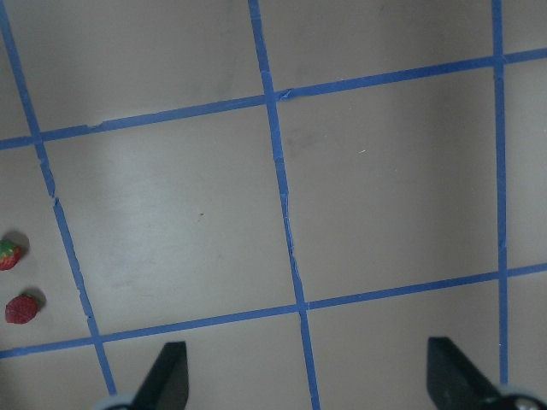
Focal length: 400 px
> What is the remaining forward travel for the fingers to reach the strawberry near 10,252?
Around 25.6cm forward.
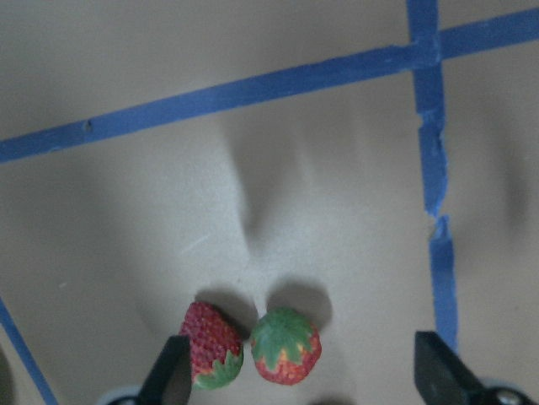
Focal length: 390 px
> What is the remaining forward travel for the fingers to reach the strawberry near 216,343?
Around 1.4cm forward.
